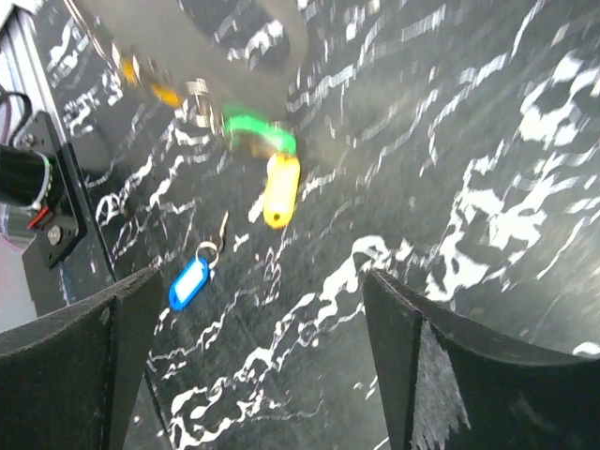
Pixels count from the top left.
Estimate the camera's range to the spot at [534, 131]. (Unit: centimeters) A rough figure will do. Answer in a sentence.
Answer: The distance between the lens and the spot at [534, 131] is 21 cm.
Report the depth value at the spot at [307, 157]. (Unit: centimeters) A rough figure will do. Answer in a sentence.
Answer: The range from the camera to the spot at [307, 157] is 28 cm.
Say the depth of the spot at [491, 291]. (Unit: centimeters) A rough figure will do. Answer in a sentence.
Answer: Relative to the camera, the spot at [491, 291] sits at a depth of 21 cm.
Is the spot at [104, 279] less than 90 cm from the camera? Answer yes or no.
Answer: yes
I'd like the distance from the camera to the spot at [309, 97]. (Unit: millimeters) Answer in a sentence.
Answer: From the viewpoint of this photo, the spot at [309, 97] is 285 mm away.
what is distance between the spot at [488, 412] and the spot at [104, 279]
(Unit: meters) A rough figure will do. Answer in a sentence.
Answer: distance from the spot at [488, 412] to the spot at [104, 279] is roughly 0.38 m
